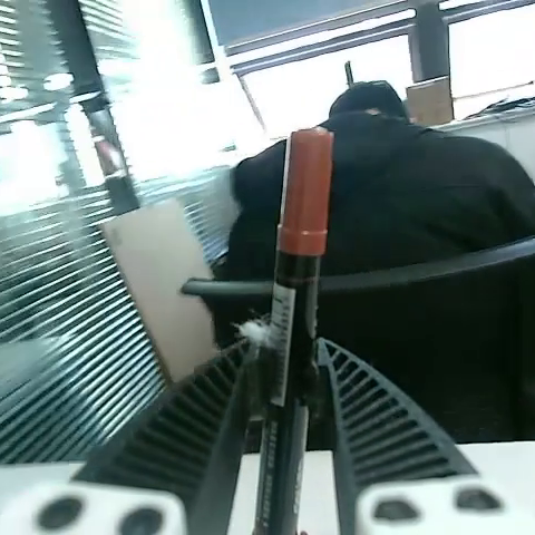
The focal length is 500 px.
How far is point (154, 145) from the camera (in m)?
1.475
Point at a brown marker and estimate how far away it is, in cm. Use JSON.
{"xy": [309, 147], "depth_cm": 11.4}
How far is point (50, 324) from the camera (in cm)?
102.7
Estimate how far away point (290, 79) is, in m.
2.086
